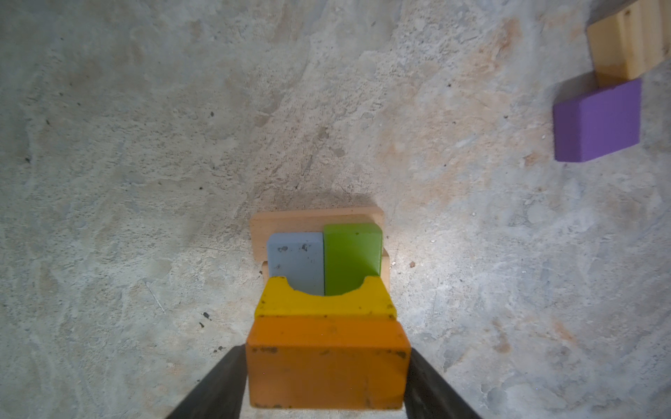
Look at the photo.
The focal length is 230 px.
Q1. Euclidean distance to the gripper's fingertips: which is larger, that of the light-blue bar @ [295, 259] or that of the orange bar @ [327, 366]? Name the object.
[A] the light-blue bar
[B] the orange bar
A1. A

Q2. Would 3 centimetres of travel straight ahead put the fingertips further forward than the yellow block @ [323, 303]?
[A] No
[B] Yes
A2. B

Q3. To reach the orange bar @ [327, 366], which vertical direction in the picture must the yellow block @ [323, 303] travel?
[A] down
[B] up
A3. A

